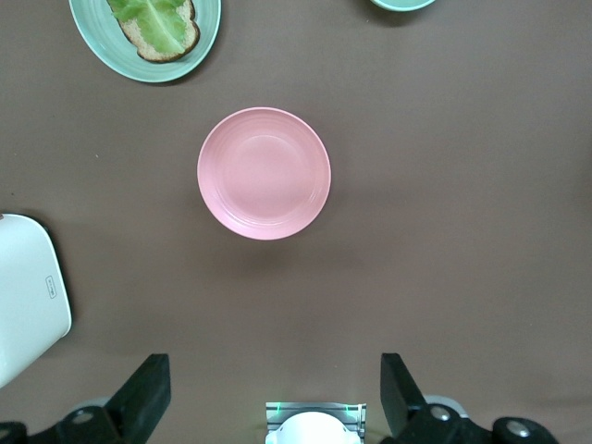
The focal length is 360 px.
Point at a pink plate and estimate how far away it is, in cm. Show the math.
Location: (264, 172)
Opposite edges: (197, 173), (331, 173)
Size in the image = 331 - 197 = 134 px
True size ≈ 20.0 cm
Depth = focal length * true size / size in the image = 360 * 20.0 / 134 = 53.7 cm
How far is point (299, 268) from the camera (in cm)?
60.3
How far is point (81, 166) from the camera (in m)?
0.56
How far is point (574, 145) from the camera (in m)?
0.53
